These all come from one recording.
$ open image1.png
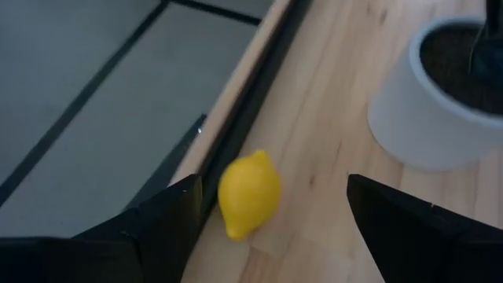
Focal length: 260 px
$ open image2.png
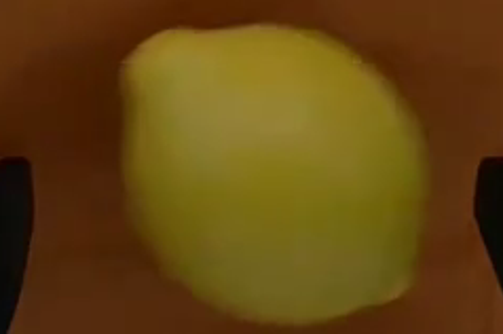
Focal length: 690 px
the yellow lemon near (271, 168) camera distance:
96mm
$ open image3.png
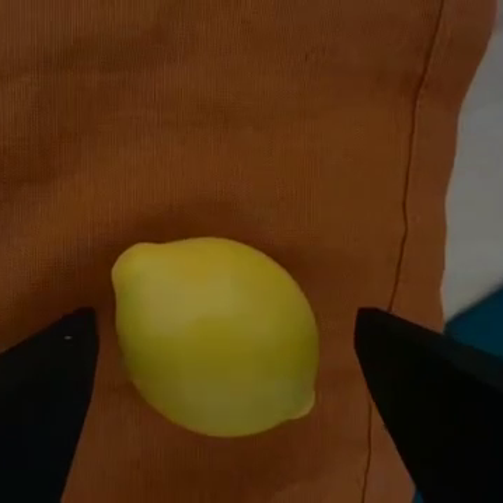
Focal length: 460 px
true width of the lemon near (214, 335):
44mm
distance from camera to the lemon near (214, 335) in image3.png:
92mm
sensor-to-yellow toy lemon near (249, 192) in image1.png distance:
170mm
